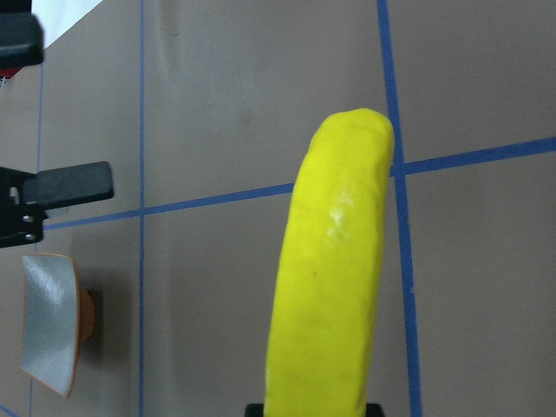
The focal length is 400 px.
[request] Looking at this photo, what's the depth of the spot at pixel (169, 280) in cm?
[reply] 54.7 cm or so.
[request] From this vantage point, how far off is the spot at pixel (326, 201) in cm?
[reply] Roughly 13.1 cm from the viewpoint.
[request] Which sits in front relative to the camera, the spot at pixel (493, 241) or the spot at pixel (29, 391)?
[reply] The closer one is the spot at pixel (493, 241).
